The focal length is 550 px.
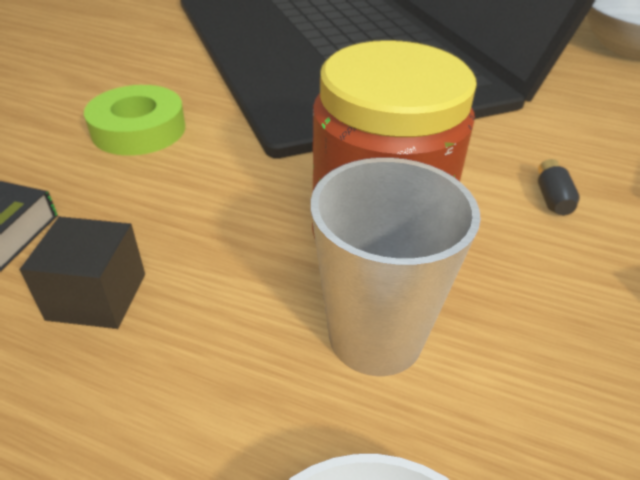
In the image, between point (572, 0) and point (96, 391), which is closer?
point (96, 391)

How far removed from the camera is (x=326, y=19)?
541 millimetres

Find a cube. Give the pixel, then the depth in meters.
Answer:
(85, 272), 0.246 meters

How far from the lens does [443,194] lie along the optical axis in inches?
9.15

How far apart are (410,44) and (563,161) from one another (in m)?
0.171

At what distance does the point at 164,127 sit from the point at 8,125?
126 millimetres

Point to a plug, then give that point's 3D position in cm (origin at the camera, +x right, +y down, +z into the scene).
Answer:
(557, 188), at (14.4, -3.1, 33.3)

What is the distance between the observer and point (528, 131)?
41.6 cm

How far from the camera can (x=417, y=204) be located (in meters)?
0.244

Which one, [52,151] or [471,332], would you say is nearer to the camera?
[471,332]

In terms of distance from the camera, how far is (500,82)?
44.9cm

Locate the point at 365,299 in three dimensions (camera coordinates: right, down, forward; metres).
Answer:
(0.017, 0.023, 0.210)

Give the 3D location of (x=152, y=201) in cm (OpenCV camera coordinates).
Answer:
(-10.5, -2.4, 34.4)

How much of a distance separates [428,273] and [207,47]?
37.9 cm

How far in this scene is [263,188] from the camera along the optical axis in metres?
0.356

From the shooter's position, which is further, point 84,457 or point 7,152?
point 7,152

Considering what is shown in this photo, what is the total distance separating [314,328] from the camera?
0.273 meters

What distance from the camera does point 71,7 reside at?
58.3 centimetres
